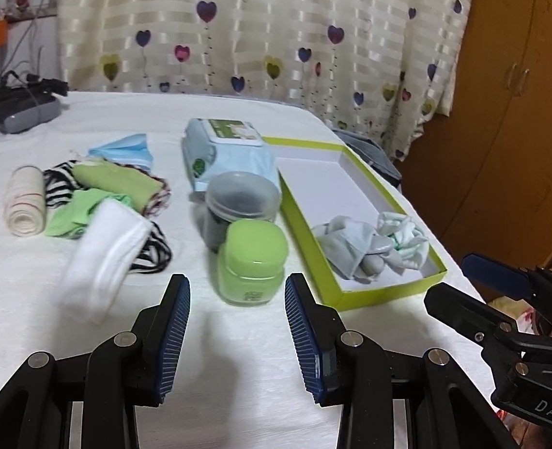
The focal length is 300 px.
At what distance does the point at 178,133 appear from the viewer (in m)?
0.45

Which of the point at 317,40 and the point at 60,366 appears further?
the point at 317,40

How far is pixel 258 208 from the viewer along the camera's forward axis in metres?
0.26

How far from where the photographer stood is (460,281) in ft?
1.12

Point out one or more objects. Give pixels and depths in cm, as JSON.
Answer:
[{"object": "green jar", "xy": [252, 260], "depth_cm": 21.2}, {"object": "beige roll", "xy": [25, 207], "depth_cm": 20.7}, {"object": "white folded cloth", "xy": [105, 258], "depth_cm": 19.3}, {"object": "blue mask", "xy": [127, 149], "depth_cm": 33.9}, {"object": "green-rimmed box", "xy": [381, 296], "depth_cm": 27.1}, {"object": "dark jar", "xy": [242, 204], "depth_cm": 25.9}]

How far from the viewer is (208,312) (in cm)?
23.3

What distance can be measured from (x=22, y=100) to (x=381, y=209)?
1.984 feet

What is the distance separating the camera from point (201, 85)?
78.9 cm

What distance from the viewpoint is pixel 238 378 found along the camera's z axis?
19.6cm

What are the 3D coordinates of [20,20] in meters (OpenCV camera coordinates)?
(-0.698, -0.569, 0.446)

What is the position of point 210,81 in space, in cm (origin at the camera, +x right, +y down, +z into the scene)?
(-18.4, -42.0, 79.3)

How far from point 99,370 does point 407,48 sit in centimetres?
118.7

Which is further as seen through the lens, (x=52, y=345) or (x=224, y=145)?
(x=224, y=145)

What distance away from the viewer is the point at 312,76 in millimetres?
866

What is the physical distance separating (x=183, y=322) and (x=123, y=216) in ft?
0.49

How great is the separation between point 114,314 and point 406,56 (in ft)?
3.79

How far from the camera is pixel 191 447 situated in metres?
0.15

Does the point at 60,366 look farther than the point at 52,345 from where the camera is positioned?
No
